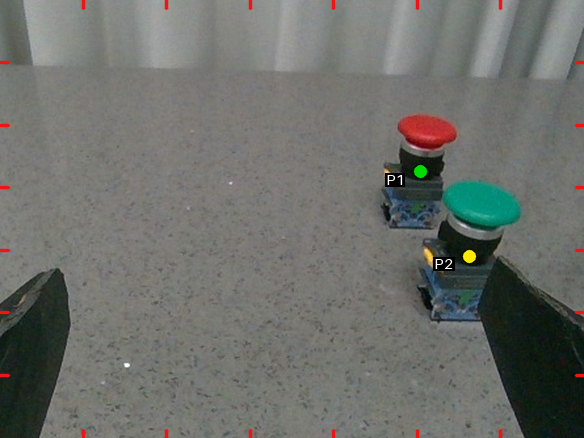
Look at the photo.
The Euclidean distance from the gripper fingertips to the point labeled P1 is 28.8 cm.
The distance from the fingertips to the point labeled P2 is 21.7 cm.
